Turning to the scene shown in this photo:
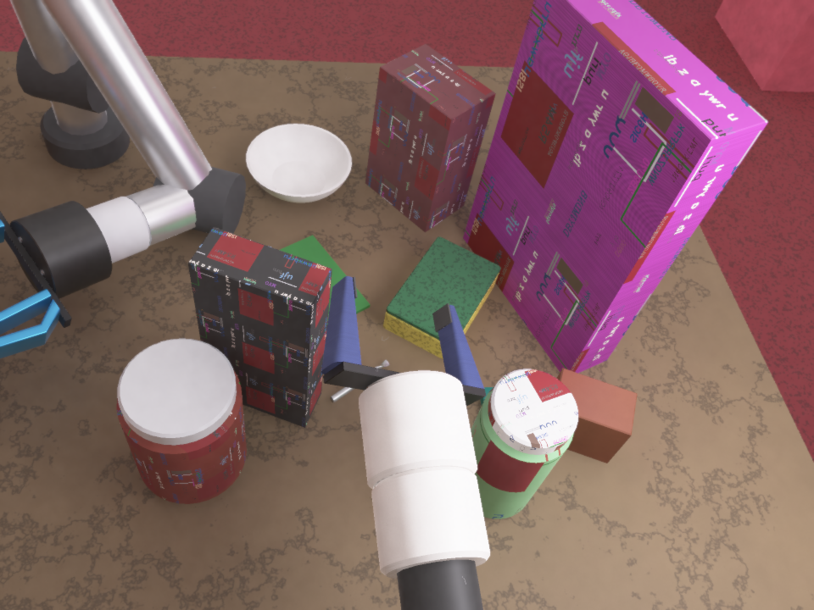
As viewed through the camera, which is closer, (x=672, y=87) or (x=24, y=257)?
(x=672, y=87)

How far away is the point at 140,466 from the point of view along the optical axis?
0.552 meters

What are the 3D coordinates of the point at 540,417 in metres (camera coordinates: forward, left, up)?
(0.520, -0.095, -0.080)

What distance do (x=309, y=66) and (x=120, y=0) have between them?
73.77 inches

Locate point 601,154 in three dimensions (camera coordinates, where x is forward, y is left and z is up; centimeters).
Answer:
(56.2, -14.9, 11.5)

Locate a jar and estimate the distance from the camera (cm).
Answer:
[183, 419], 50.3 cm

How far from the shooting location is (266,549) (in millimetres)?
578

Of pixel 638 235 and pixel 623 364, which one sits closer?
pixel 638 235

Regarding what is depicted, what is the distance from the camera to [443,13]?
267.2 centimetres

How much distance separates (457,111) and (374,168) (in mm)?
149

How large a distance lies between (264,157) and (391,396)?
444 mm

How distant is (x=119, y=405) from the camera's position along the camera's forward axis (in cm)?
50.5

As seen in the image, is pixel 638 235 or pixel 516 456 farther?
pixel 638 235

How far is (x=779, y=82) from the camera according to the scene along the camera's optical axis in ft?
8.644

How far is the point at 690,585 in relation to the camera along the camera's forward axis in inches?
23.94

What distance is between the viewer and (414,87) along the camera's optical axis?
2.267 ft

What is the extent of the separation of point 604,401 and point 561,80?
269 millimetres

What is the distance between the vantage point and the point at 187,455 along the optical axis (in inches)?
20.25
